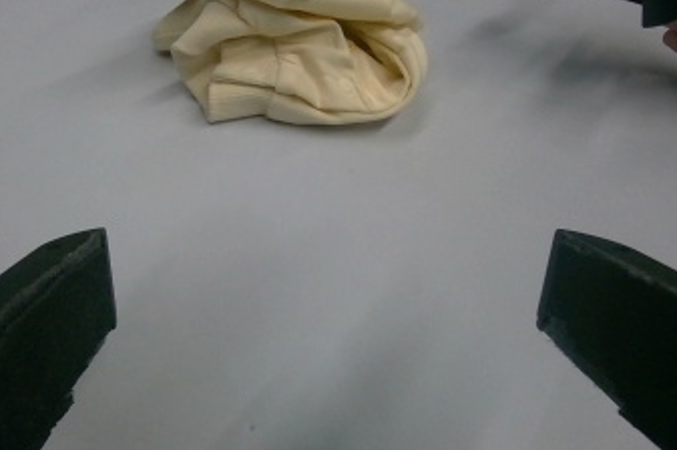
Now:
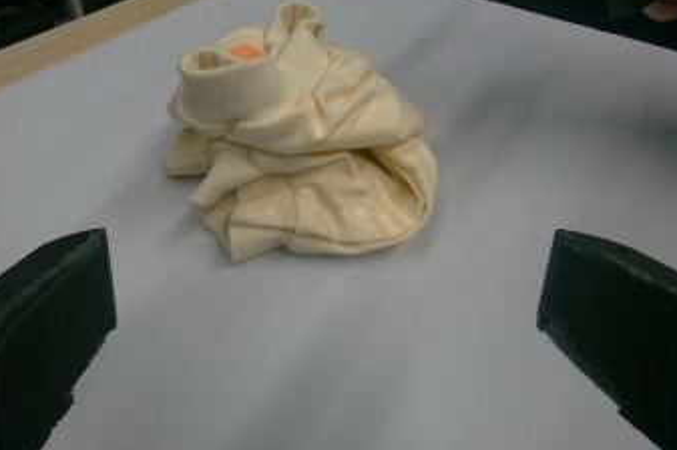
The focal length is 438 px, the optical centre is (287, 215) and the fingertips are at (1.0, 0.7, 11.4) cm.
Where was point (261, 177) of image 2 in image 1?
[248, 37]
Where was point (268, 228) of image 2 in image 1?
[249, 84]
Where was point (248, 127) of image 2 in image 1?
out of view
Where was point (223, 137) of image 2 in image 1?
out of view
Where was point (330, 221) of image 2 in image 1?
[313, 86]
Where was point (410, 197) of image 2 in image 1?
[397, 81]
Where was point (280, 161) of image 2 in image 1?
[266, 16]
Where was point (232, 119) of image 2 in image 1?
out of view
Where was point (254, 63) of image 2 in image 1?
out of view
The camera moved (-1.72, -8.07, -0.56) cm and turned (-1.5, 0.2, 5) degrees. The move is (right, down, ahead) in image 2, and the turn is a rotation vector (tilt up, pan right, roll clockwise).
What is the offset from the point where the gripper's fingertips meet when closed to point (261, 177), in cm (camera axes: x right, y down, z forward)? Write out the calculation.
Match in image 1: (248, 37)
Lens distortion: small
With the camera's turn undone = (248, 37) rotated by (1.5, -0.2, -5) degrees = (230, 28)
Parallax in y = 28 − 177 = -149 px
Pixels from centre = 28 − 215 = -187 px
Depth = (focal length × move down − pixels from centre × move ahead) / parallax = (438 × (-8.07) − (-187) × (-0.56)) / (-149) = (-3534.66 − 104.72) / (-149) = -3639.38 / (-149) = 24.4 cm
Right of the camera = (x − centre x) × depth / focal length = (261 − 287) × 24.4 / 438 = -1.4 cm
Down from the camera = (y − centre y) × depth / focal length = (177 − 215) × 24.4 / 438 = -2.1 cm
Offset = (right, down, depth) − fingertips = (-1.4, -2.1, 24.4) − (1.0, 0.7, 11.4) = (-2.4, -2.8, 13.0) cm
Between the fingers? no
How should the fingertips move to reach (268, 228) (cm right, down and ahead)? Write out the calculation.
Match in image 1: (249, 84)
Lens distortion: small
With the camera's turn undone = (249, 84) rotated by (1.5, -0.2, -5) degrees = (235, 75)
Parallax in y = 75 − 228 = -153 px
Pixels from centre = 75 − 215 = -140 px
Depth = (focal length × move down − pixels from centre × move ahead) / parallax = (438 × (-8.07) − (-140) × (-0.56)) / (-153) = (-3534.66 − 78.4) / (-153) = -3613.06 / (-153) = 23.6 cm
Right of the camera = (x − centre x) × depth / focal length = (268 − 287) × 23.6 / 438 = -1.0 cm
Down from the camera = (y − centre y) × depth / focal length = (228 − 215) × 23.6 / 438 = 0.7 cm
Offset = (right, down, depth) − fingertips = (-1.0, 0.7, 23.6) − (1.0, 0.7, 11.4) = (-2.0, 0.0, 12.2) cm
Between the fingers? no
